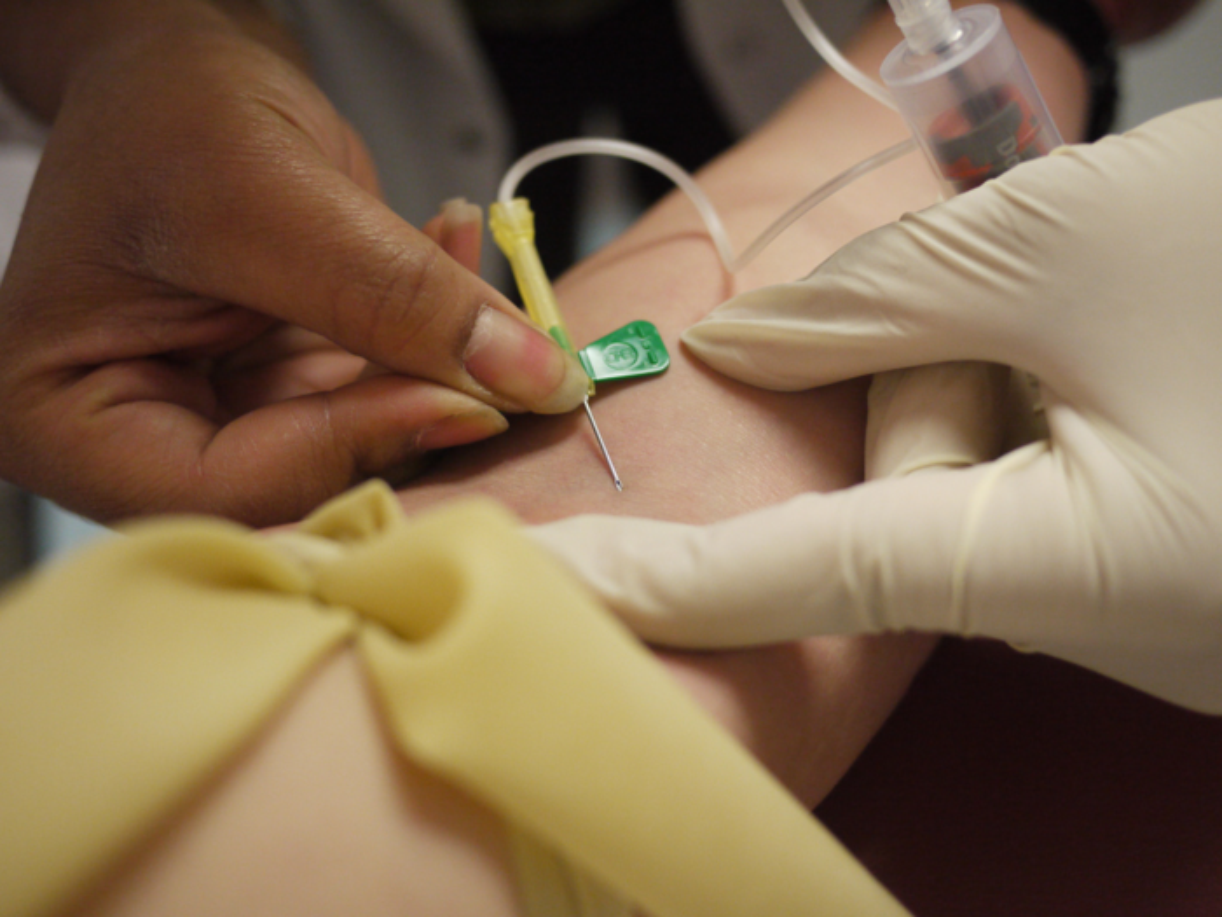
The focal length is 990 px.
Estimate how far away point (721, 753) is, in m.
0.118
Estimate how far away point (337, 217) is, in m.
0.174
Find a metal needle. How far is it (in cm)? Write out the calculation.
Location: (603, 446)
Opposite edges: (585, 400), (620, 489)
Apparent size = sqrt((620 - 585)**2 + (489 - 400)**2) = 96 px
True size ~ 1.7 cm
Distance = focal length * true size / apparent size = 990 * 1.7 / 96 = 17.5 cm
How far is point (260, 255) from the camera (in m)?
0.177
